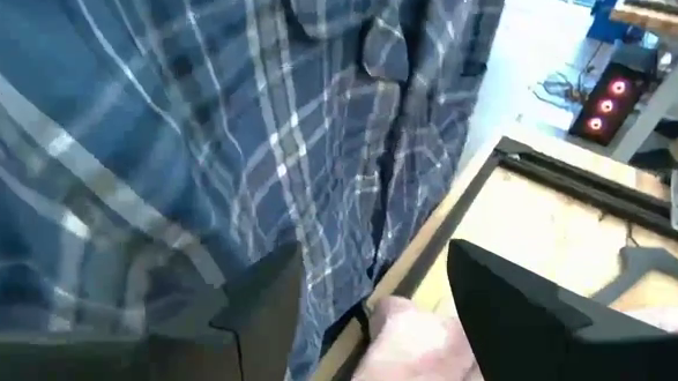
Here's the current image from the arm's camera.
**Question:** Check whether the distance from the camera to the surface at (606,95) exceeds 100 cm.
a. Yes
b. No
**Answer:** a.

**Question:** Can you estimate how far the surface at (617,134) is from the surface at (606,95)?
a. 13 cm
b. 25 cm
c. 7 cm
d. 3 cm
**Answer:** b.

**Question:** Now find how far the surface at (573,131) is from the surface at (640,193).
a. 198 cm
b. 423 cm
**Answer:** a.

**Question:** Along the optical axis, what's the offset from the surface at (467,275) to the surface at (617,134)?
a. 210 cm
b. 320 cm
c. 138 cm
d. 90 cm
**Answer:** a.

**Question:** Of the surface at (437,378) and the surface at (656,24), which is a longer way from the camera?
a. the surface at (656,24)
b. the surface at (437,378)
**Answer:** a.

**Question:** Quick one: depth of the surface at (573,131)?
a. 234 cm
b. 60 cm
c. 95 cm
d. 149 cm
**Answer:** a.

**Question:** Could you estimate how far the surface at (640,193) is from the camera?
a. 35 cm
b. 120 cm
c. 19 cm
d. 65 cm
**Answer:** d.

